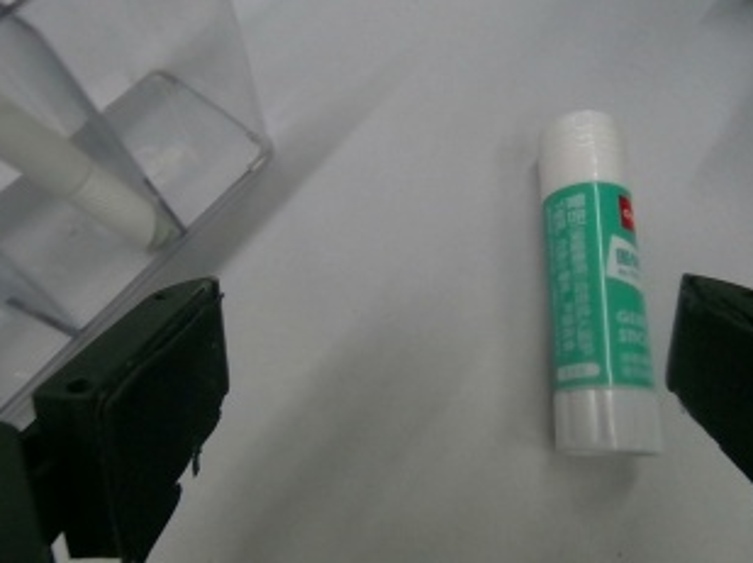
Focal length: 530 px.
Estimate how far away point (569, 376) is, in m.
0.136
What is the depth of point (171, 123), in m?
0.133
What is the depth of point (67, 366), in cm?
6.6
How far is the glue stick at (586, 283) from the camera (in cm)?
13.5
